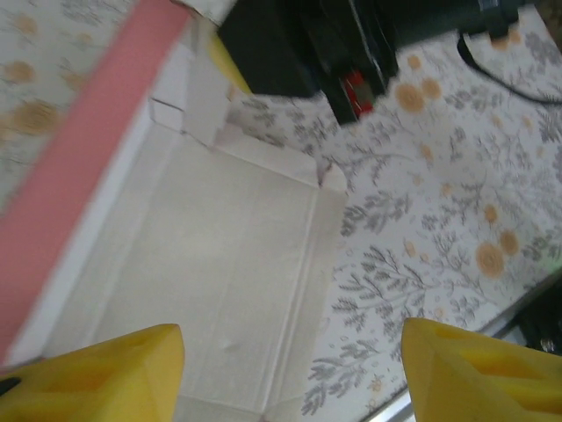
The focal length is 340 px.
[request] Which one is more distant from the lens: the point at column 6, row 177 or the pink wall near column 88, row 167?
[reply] The point at column 6, row 177, by depth.
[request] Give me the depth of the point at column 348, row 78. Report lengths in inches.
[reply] 5.1 inches or so.
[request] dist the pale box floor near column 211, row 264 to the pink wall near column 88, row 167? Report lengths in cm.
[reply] About 15.4 centimetres, straight-line.
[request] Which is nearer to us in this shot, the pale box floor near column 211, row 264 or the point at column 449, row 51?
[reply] The pale box floor near column 211, row 264 is in front.
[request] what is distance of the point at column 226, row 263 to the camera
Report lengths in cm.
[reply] Depth: 27.5 centimetres.
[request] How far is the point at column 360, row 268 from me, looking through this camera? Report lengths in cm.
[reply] Around 31.6 centimetres.
